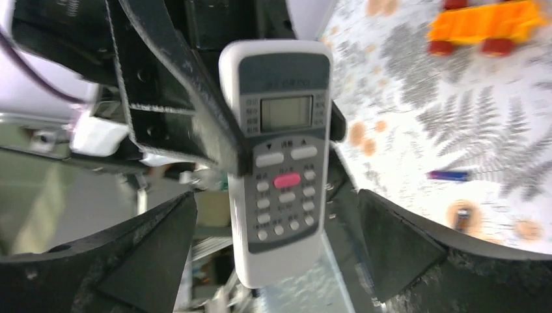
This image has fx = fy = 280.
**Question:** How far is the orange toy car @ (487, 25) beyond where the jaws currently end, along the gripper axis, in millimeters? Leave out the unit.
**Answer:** 196

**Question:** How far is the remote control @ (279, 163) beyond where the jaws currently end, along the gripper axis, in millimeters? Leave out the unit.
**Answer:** 5

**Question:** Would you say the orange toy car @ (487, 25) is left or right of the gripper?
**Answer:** right

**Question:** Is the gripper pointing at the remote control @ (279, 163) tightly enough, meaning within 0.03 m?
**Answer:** Yes.

